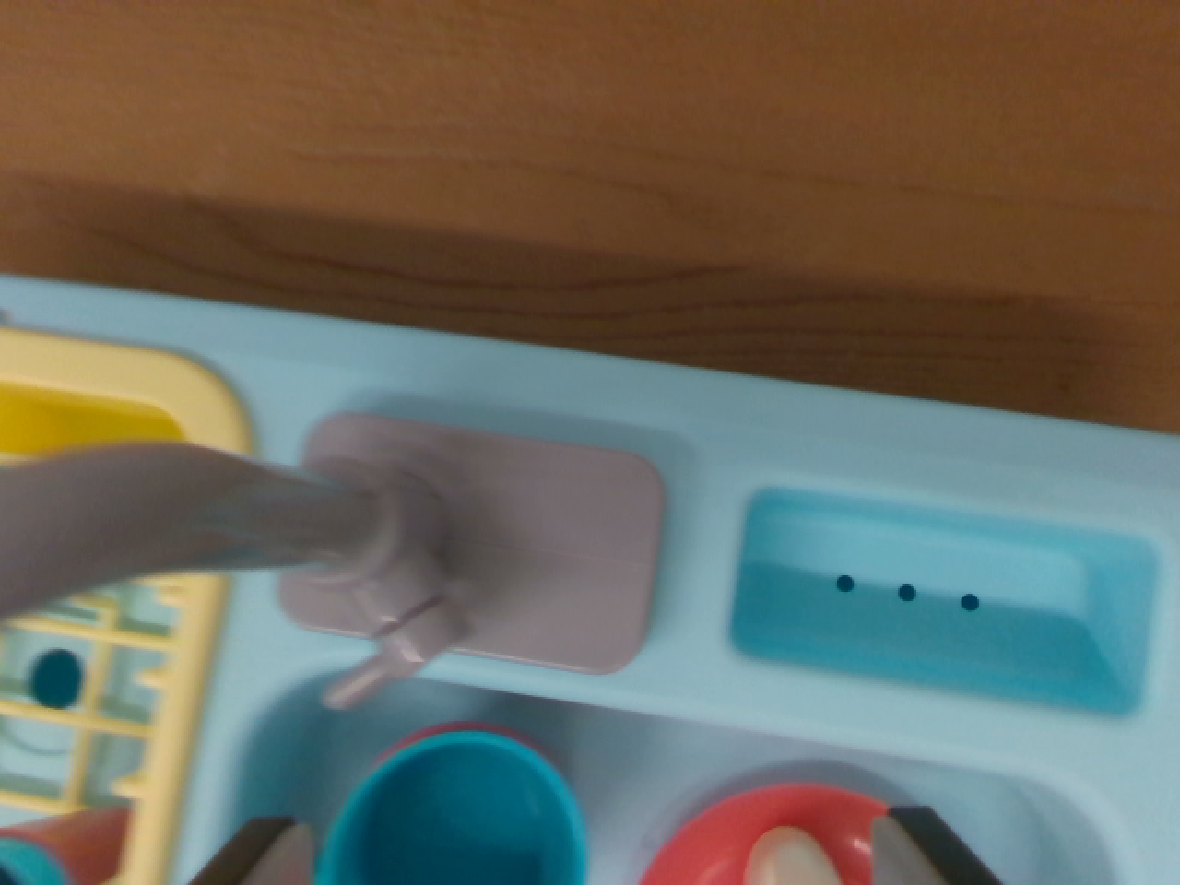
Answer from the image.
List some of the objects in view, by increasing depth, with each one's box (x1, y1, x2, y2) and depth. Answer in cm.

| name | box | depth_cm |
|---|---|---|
| gray toy faucet | [0, 413, 664, 708] | 22.5 |
| red cup | [0, 808, 131, 885] | 27.7 |
| blue cup | [317, 732, 586, 885] | 29.9 |
| light blue toy sink | [0, 278, 1180, 885] | 30.0 |
| red bowl | [642, 785, 887, 885] | 30.5 |
| yellow dish rack | [0, 328, 251, 885] | 32.2 |

